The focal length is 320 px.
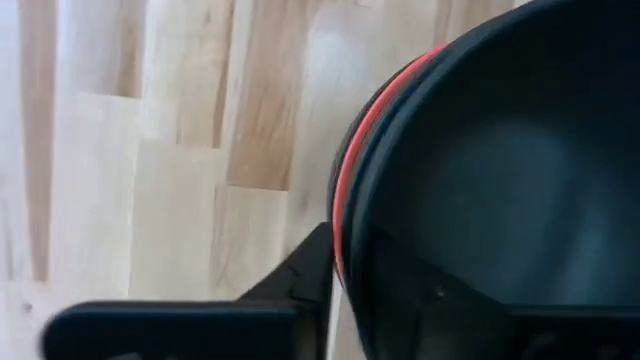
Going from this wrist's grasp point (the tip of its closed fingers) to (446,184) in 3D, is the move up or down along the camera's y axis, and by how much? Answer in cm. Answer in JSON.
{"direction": "up", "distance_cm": 1.8}

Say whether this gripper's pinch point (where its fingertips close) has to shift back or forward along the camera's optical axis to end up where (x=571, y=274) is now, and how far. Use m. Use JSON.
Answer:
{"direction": "forward", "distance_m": 0.026}

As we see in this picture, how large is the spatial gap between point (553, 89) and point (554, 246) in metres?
0.065

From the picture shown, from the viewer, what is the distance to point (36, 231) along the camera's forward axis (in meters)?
0.186

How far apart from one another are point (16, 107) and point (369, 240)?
20.8 centimetres

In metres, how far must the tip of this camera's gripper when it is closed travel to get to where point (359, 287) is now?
0.025

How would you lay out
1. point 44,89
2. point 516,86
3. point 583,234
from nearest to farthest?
point 516,86, point 583,234, point 44,89

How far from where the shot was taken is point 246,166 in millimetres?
200

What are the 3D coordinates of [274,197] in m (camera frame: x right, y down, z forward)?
(-0.030, 0.009, 0.205)

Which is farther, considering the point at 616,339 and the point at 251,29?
the point at 251,29

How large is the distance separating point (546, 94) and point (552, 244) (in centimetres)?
6.3

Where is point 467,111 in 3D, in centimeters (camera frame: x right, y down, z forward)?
(5.3, -2.6, 11.7)

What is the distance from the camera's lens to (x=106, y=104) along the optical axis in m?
0.182

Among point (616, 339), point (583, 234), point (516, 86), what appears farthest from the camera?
point (583, 234)

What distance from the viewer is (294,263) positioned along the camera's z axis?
7.5cm

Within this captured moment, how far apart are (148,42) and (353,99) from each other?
12.3cm

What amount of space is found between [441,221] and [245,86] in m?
0.135

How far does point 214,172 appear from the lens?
0.197 m

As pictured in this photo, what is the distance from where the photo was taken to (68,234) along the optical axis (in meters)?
0.189

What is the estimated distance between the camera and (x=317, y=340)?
6.4cm

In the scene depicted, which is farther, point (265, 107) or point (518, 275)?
point (265, 107)

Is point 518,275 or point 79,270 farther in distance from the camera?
point 79,270

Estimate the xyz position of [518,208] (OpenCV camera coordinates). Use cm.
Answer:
(8.1, 1.0, 13.2)

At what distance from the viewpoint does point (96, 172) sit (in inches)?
7.34

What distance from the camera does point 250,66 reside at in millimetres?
192

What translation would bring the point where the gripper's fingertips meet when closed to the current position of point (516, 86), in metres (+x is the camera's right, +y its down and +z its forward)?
(0.059, -0.053, 0.005)

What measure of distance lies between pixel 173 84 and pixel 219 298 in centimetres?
13.5
